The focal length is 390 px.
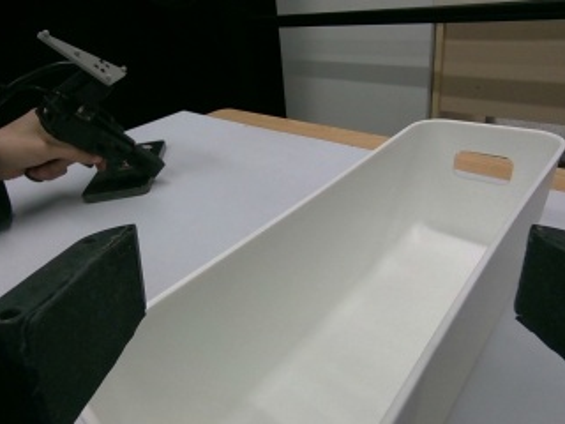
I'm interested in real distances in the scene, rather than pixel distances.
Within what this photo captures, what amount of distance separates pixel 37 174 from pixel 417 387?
47.4 cm

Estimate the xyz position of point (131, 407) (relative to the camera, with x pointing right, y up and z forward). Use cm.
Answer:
(-5.8, -7.5, 14.9)

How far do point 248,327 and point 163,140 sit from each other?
1.646ft

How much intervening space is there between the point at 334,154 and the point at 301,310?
298mm

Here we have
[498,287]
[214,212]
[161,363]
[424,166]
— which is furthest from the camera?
[214,212]

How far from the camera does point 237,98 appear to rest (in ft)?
4.96

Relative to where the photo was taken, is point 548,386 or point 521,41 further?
point 521,41

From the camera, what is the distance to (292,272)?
0.693 ft

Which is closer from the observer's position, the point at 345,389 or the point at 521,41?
the point at 345,389

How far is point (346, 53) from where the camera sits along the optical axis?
63.37 inches

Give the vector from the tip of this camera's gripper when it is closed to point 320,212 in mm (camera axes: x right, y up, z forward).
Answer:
(9, 6, 104)

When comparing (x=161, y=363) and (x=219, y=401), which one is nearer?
(x=161, y=363)

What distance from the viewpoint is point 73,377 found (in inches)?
2.65

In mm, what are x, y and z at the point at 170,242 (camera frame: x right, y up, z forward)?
(-104, -29, 361)

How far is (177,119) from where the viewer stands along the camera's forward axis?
2.369ft

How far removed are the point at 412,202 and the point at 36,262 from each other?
13.47 inches

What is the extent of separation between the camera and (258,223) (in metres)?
0.37

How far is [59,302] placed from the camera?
6.3 cm

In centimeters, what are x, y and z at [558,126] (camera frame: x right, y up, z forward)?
(118.8, 36.8, 160.1)

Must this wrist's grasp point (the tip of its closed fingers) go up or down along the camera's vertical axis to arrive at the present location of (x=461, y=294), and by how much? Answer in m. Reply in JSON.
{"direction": "down", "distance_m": 0.022}

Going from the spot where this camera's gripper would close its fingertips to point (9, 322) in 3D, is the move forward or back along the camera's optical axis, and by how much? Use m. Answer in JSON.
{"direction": "back", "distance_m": 0.056}

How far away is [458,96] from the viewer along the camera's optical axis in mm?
1402

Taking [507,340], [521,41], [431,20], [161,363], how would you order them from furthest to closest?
[521,41] > [431,20] > [507,340] > [161,363]

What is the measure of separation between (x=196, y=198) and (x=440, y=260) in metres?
0.27

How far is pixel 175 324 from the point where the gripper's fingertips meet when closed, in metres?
0.08

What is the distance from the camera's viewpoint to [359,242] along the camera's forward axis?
261mm

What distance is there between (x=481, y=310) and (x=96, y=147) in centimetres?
42.0
